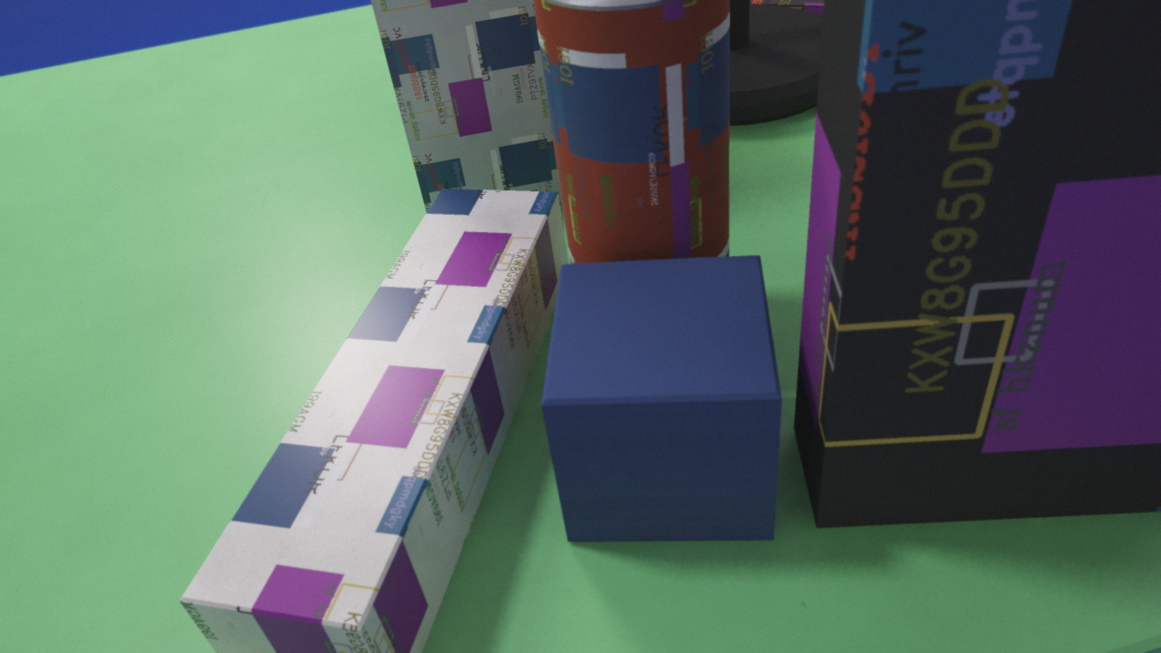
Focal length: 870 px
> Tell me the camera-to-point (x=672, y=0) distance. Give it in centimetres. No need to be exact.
Approximately 21 cm
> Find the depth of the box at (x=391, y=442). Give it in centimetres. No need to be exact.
Approximately 24 cm
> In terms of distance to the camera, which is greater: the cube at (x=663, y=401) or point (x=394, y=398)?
Point (x=394, y=398)
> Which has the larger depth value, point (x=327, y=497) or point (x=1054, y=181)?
Point (x=327, y=497)
